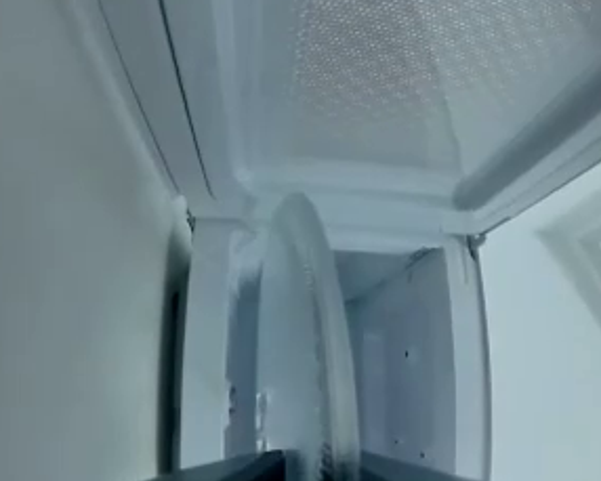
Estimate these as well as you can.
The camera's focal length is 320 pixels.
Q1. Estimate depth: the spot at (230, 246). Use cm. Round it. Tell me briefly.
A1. The spot at (230, 246) is at a depth of 24 cm.

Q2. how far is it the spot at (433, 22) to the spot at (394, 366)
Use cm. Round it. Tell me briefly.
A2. Between the spot at (433, 22) and the spot at (394, 366), the distance is 36 cm.

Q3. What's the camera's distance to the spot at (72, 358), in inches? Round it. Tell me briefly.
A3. The spot at (72, 358) is at a depth of 4 in.

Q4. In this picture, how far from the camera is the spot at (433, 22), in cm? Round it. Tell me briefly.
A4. In camera coordinates, the spot at (433, 22) has a depth of 10 cm.

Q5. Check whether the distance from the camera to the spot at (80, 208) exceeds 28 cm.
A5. No

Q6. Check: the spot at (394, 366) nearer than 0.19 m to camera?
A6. No

